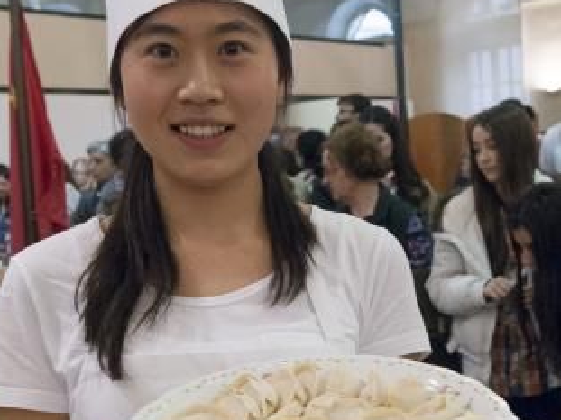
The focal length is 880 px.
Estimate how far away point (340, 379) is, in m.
0.853
